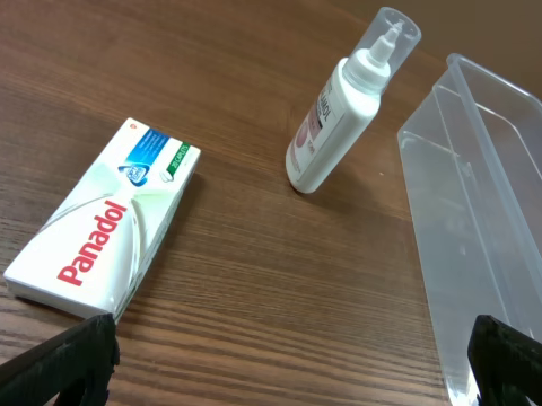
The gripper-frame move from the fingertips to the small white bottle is 3.2 centimeters to the right, 2.5 centimeters up and 16.7 centimeters forward.
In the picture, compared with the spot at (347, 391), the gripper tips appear higher.
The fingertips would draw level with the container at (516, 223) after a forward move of 13.2 centimeters.
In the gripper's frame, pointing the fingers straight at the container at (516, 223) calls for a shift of 14.1 centimeters to the right and 4.1 centimeters down.
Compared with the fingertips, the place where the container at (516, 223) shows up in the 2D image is higher.
